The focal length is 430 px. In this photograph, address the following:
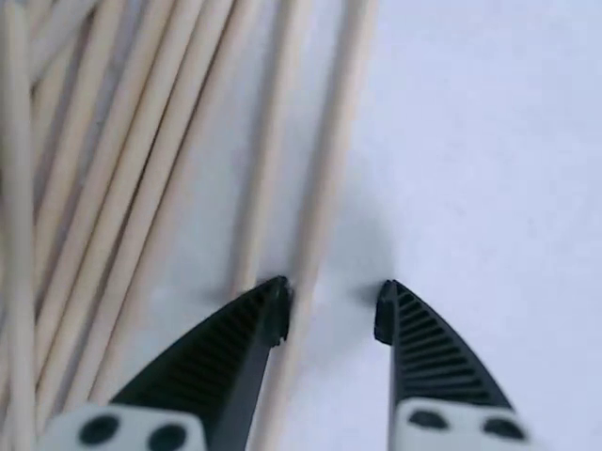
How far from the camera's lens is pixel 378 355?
15.2 cm

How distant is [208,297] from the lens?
0.464 ft

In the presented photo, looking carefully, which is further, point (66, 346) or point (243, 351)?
point (66, 346)

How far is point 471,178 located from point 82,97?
115 mm

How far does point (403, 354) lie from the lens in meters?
0.10

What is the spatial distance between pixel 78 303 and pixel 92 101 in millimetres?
62

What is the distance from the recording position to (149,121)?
11.5cm

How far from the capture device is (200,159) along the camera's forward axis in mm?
125

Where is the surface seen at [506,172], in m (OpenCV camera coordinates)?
(0.065, -0.015, 0.132)

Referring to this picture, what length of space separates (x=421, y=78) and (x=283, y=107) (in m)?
0.04

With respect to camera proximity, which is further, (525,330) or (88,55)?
(525,330)

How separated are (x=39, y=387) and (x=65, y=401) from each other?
0.035ft

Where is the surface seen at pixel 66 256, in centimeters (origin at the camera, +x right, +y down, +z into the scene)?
(-6.9, 1.1, 12.9)

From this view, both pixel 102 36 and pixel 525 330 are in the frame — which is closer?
pixel 102 36

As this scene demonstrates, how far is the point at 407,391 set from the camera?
0.08 m

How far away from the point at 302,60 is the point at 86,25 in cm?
5.8

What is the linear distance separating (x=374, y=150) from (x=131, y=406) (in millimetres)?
90

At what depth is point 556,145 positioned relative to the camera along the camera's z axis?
0.13 m

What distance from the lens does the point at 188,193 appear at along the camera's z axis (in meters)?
0.13

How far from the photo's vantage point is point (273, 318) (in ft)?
0.39

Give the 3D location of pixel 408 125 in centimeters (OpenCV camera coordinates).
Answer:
(3.3, -2.8, 12.5)
